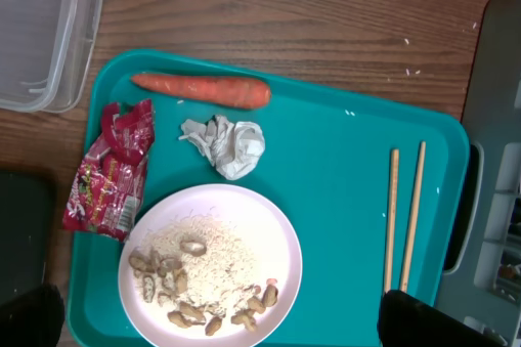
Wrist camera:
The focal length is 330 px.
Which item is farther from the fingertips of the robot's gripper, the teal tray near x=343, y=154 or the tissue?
teal tray
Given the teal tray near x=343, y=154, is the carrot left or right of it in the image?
left
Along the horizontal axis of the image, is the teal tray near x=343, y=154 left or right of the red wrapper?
right
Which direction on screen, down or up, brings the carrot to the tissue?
down
